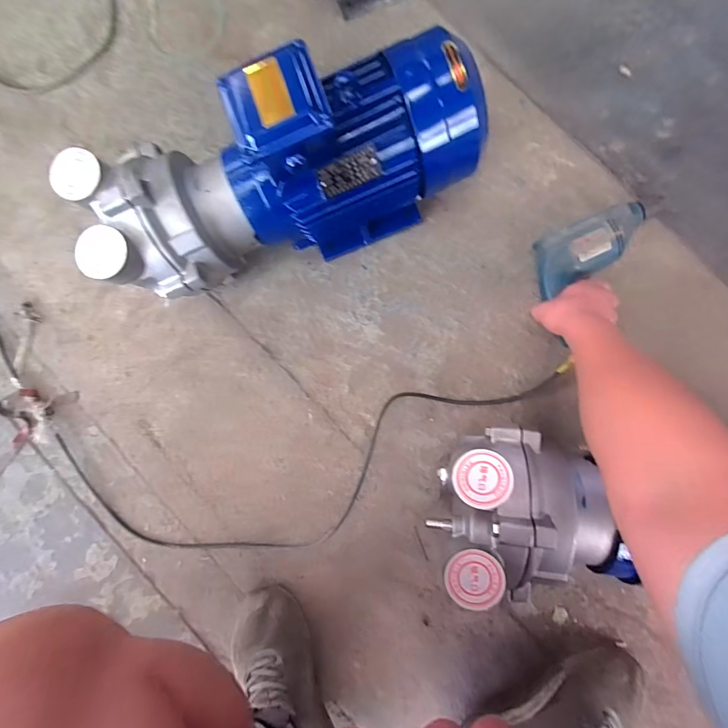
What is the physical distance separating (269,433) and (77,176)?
1.477 feet

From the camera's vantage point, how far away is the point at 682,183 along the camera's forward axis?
0.65 meters

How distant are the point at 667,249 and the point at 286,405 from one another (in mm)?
702

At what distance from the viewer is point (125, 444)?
675 mm

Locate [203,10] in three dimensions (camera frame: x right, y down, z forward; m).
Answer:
(-0.304, -0.672, 0.722)

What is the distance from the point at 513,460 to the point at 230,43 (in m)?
0.88

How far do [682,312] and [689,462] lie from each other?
19.32 inches

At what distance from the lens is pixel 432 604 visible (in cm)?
62.1

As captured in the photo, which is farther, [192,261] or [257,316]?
[257,316]

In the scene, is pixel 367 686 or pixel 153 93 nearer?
pixel 367 686

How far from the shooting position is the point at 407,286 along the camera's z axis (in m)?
0.65

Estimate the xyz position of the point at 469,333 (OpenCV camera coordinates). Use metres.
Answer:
(0.179, -0.052, 0.642)

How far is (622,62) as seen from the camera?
666mm

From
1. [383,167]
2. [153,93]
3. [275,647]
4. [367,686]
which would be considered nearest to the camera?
[383,167]

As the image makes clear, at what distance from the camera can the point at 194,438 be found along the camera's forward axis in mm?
667

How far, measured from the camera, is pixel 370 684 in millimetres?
632

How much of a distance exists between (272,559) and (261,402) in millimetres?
265

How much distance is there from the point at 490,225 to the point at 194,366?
573mm

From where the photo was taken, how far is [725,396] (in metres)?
0.63

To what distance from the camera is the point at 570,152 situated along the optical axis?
2.165 ft

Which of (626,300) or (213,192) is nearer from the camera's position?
(213,192)

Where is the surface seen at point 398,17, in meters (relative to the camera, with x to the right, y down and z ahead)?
(0.065, -0.646, 0.707)

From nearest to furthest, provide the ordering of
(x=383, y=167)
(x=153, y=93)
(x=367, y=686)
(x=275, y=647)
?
(x=383, y=167) < (x=275, y=647) < (x=367, y=686) < (x=153, y=93)
